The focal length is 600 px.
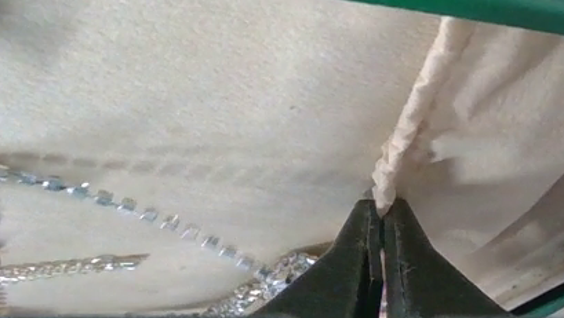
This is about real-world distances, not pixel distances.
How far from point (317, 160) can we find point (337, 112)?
0.016 m

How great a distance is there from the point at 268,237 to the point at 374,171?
0.129 feet

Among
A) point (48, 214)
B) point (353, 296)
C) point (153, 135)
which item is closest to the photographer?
point (353, 296)

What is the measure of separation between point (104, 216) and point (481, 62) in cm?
8.4

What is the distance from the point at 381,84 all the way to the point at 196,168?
0.132 feet

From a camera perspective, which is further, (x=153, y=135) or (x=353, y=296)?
(x=153, y=135)

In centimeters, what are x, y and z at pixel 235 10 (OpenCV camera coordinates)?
(-0.6, -2.0, 8.3)

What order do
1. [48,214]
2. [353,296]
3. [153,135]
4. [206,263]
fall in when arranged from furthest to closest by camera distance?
[206,263] → [48,214] → [153,135] → [353,296]

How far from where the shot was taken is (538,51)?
0.089 metres

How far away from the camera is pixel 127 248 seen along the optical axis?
0.149m

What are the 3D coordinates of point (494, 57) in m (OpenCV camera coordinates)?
(0.033, -0.016, 0.090)

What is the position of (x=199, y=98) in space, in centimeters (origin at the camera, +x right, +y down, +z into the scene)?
(-1.3, -1.0, 9.9)

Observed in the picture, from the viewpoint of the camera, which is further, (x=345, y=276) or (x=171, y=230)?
(x=171, y=230)

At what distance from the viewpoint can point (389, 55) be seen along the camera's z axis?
0.302 ft

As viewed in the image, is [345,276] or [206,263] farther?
[206,263]

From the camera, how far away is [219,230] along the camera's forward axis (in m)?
0.145

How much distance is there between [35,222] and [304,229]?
0.189 ft

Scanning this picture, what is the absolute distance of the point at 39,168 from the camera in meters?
0.113

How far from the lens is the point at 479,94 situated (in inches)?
3.85

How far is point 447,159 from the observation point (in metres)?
0.117

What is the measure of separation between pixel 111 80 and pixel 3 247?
6.6cm

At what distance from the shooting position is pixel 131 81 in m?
0.094

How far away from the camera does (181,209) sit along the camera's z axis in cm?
13.3
